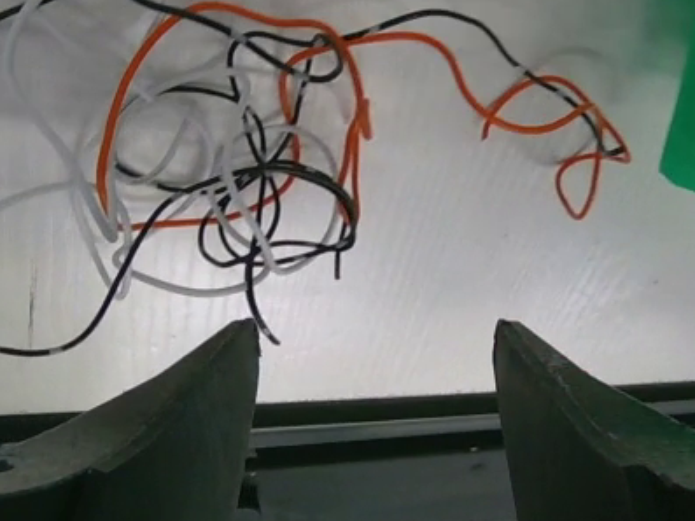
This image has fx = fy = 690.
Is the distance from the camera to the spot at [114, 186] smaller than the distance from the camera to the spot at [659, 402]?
Yes
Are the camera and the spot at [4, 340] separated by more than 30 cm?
No
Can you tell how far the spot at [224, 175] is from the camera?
Approximately 18.9 cm.
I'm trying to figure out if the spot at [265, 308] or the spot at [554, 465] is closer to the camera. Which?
The spot at [554, 465].
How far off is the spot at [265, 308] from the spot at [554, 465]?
Close to 14.0 cm.
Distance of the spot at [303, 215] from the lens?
About 20.6 cm from the camera.
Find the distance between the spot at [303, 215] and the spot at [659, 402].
I get 23.4 cm.
